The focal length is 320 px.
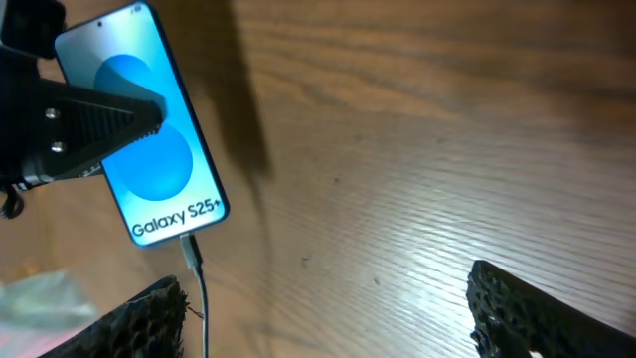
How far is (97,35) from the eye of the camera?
208 mm

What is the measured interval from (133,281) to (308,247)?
0.365 metres

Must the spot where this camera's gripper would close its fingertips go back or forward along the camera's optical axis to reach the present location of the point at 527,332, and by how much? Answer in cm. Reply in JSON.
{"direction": "back", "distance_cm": 2.4}

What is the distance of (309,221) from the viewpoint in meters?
0.230

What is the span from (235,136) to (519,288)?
23.1cm

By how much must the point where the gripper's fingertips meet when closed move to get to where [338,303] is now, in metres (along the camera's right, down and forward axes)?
(0.017, 0.054, 0.131)

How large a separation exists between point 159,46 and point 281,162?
0.111 metres

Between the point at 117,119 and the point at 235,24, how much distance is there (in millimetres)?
110

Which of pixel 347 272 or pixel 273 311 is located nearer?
pixel 347 272

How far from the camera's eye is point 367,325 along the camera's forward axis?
214 mm

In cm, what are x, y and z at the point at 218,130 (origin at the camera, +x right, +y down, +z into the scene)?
(-8.4, -4.0, 27.9)

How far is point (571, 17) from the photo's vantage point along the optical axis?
4.92 inches

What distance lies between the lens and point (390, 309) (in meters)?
0.200

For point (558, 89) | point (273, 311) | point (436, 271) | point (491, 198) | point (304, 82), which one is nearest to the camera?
point (558, 89)

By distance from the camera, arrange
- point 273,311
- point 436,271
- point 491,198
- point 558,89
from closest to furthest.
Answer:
point 558,89
point 491,198
point 436,271
point 273,311

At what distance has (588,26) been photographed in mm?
122

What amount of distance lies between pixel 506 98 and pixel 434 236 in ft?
0.252

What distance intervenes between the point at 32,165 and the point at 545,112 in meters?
0.279

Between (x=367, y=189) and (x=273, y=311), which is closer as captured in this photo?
(x=367, y=189)

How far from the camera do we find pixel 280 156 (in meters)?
0.237

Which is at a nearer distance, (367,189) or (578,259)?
(578,259)

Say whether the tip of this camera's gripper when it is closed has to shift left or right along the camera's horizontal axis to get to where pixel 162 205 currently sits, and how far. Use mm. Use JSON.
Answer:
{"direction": "left", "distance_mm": 105}

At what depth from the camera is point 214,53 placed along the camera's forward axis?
264mm

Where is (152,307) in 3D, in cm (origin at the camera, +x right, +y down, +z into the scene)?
(-4.0, 3.2, 7.9)

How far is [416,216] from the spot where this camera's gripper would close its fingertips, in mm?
102

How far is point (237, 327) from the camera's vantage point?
12.34 inches

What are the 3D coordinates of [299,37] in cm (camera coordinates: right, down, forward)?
(-1.0, -9.1, 20.8)
